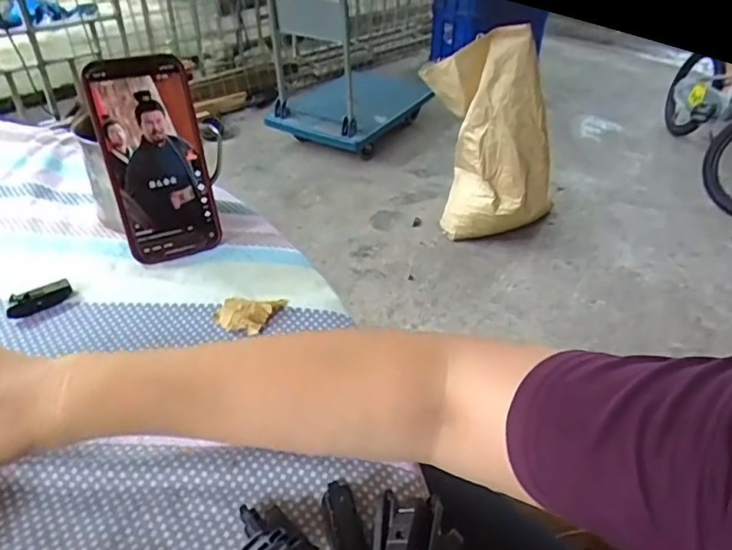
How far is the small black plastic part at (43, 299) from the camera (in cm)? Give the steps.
Edge pixels: (6, 310), (72, 290)
Real span across the view ≈ 5.2 cm
Span in the image = sqrt((72 - 6)^2 + (310 - 290)^2) = 69 px
Focal length ≈ 560 px
Depth = focal length * real span / span in the image = 560 * 5.2 / 69 = 42.2 cm
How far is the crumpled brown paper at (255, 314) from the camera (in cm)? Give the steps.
Edge pixels: (220, 305), (284, 307)
Real span across the view ≈ 4.7 cm
Span in the image = sqrt((284 - 220)^2 + (307 - 305)^2) = 64 px
Depth = focal length * real span / span in the image = 560 * 4.7 / 64 = 41.1 cm
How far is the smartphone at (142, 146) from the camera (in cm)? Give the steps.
Edge pixels: (128, 57), (178, 257)
Real span across the view ≈ 16.6 cm
Span in the image = sqrt((178 - 128)^2 + (257 - 57)^2) = 206 px
Depth = focal length * real span / span in the image = 560 * 16.6 / 206 = 45.1 cm
